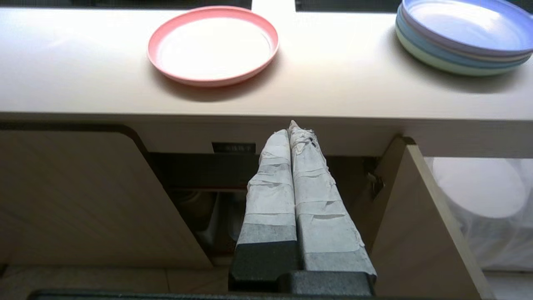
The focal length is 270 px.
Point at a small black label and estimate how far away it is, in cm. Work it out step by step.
Location: (221, 147)
Edges: (212, 147), (255, 148)
Size in pixels = √((255 − 212)² + (148 − 147)²) = 43 px
True size ≈ 6.6 cm
Distance = focal length × true size ÷ size in pixels = 270 × 6.6 ÷ 43 = 41.4 cm
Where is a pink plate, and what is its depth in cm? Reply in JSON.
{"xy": [213, 46], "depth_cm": 42.1}
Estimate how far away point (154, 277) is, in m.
1.09
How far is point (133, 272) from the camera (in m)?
1.09
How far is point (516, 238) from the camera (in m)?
0.80
